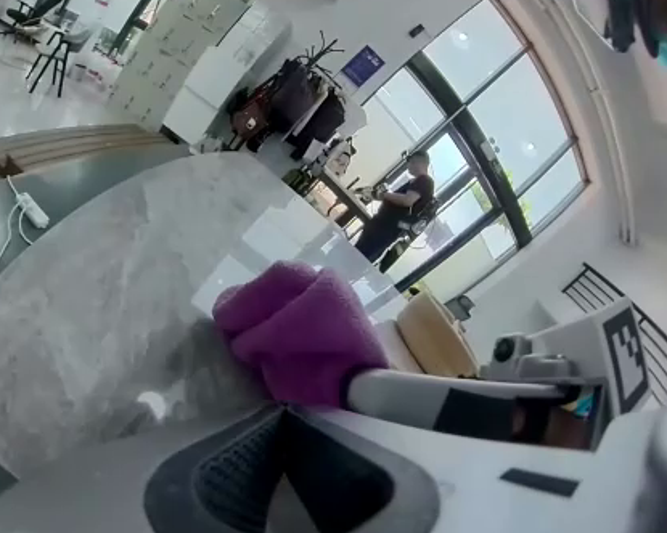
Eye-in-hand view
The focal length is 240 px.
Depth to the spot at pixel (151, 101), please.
Approximately 191 cm
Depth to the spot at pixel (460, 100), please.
Approximately 290 cm
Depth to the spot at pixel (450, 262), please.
Approximately 404 cm
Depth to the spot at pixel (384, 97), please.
Approximately 291 cm
